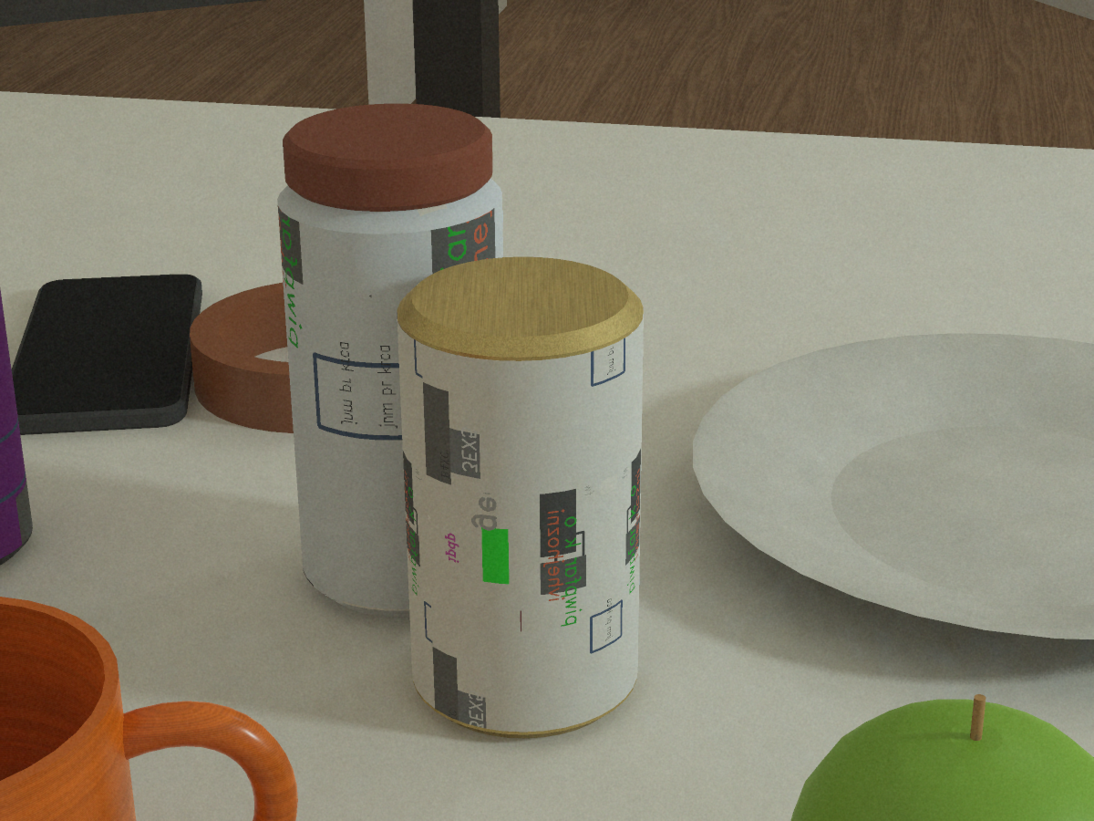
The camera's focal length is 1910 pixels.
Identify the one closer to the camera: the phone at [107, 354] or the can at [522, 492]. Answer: can
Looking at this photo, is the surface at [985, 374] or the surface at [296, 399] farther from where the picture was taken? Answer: surface at [985, 374]
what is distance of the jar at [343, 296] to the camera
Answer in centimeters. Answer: 54.7
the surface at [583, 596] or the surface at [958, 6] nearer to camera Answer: surface at [583, 596]
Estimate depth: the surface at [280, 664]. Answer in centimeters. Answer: 57.2
